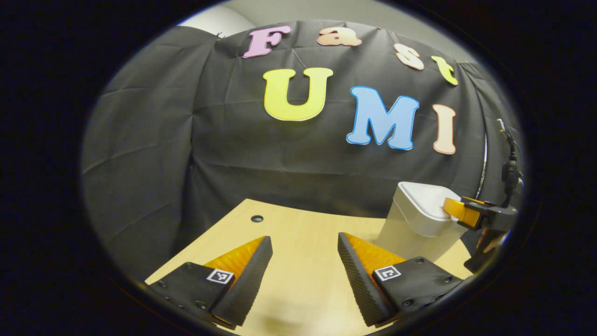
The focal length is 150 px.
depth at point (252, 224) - 0.568 metres
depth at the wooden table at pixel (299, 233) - 0.545 metres
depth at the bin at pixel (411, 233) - 0.238 metres
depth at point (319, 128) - 0.679 metres
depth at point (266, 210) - 0.695 metres
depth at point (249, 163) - 0.793 metres
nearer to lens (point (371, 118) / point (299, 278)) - Point (299, 278)
